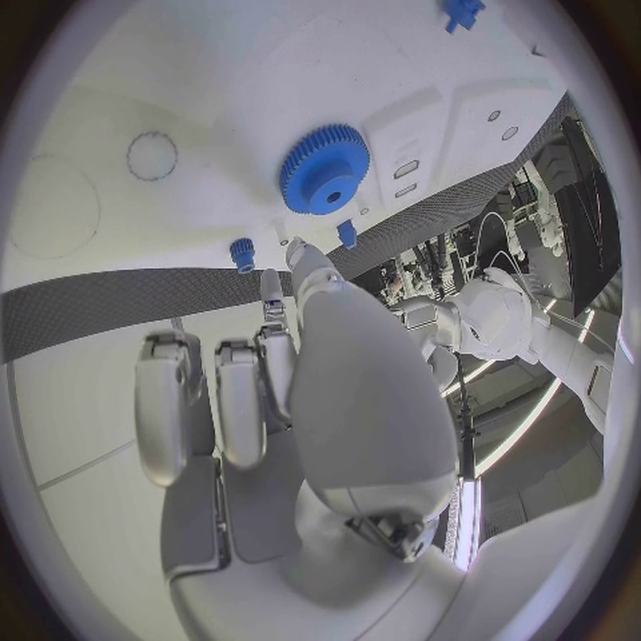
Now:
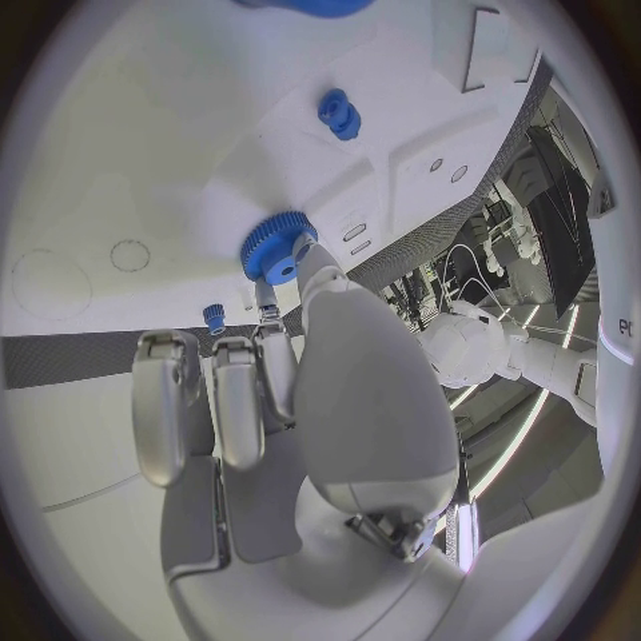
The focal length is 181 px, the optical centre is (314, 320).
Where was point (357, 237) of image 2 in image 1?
[407, 175]
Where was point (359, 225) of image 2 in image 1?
[413, 161]
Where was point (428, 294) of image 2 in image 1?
[447, 265]
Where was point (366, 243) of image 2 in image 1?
[412, 187]
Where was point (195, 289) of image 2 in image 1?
[224, 214]
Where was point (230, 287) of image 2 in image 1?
[263, 218]
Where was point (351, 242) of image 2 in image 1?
[400, 181]
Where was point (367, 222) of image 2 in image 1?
[421, 159]
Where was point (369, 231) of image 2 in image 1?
[419, 172]
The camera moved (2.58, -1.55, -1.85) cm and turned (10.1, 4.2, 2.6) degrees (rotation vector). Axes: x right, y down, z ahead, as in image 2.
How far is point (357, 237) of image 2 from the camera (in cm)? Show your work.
Match in image 1: (407, 175)
Lens distortion: too large to triangulate
Depth ≈ 17.4 cm
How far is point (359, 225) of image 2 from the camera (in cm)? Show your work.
Match in image 1: (413, 161)
Lens distortion: too large to triangulate
Depth ≈ 15.7 cm
